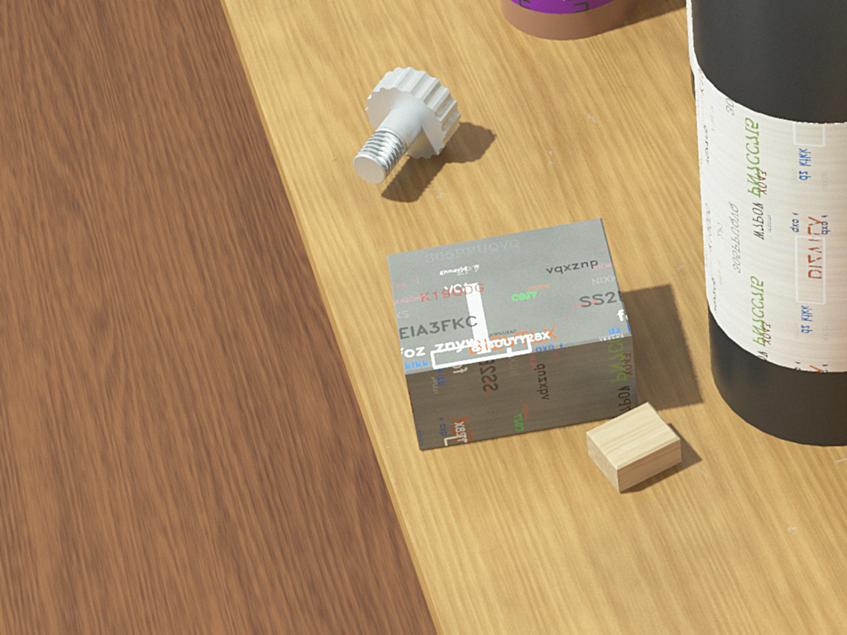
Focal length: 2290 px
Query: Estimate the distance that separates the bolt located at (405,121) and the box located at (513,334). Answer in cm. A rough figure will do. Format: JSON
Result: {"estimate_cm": 15}
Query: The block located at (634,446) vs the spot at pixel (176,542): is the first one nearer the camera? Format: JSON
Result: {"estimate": true}
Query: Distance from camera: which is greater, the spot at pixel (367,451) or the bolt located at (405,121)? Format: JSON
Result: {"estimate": "spot at pixel (367,451)"}
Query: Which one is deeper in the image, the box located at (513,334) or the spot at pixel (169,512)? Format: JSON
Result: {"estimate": "spot at pixel (169,512)"}
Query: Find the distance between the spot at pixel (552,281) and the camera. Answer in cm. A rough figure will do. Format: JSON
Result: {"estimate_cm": 85}
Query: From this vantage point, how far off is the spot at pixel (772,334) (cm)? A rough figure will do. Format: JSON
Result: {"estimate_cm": 80}
